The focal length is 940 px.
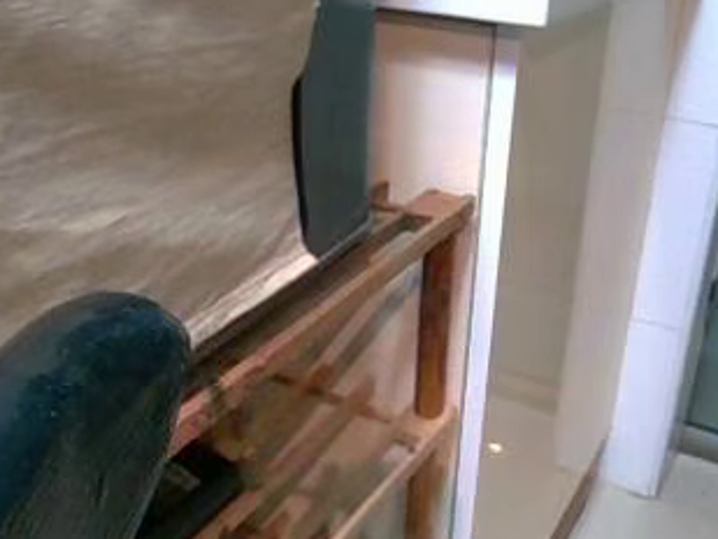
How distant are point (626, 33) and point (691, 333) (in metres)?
0.467

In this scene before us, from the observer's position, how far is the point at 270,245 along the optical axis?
485 millimetres

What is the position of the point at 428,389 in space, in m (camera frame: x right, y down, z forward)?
(0.056, 0.096, 0.757)

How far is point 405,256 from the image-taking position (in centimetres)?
62.6

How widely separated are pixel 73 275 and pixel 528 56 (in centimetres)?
39.6

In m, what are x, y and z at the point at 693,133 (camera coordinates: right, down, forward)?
(0.386, -0.157, 1.070)

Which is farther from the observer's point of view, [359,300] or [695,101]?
[695,101]

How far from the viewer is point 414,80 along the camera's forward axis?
0.664 meters

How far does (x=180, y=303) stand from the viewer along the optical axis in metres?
0.424

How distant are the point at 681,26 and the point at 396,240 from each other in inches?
22.97

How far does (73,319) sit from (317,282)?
1.543 ft

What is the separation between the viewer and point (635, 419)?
1.225 metres

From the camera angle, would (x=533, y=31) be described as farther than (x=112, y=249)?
Yes

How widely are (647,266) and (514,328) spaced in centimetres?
42.8

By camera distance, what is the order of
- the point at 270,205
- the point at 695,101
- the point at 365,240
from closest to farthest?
the point at 270,205 < the point at 365,240 < the point at 695,101

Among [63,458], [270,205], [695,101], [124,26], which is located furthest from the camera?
[695,101]

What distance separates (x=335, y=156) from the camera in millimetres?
530

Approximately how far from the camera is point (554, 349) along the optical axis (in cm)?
89.6

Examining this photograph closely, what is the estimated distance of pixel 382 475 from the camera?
0.752 m

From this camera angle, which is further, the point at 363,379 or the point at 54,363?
the point at 363,379

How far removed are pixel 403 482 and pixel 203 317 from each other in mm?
349

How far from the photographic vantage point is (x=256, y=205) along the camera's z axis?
0.466m

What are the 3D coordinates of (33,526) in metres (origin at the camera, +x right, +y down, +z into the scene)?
(-0.023, 0.018, 0.068)
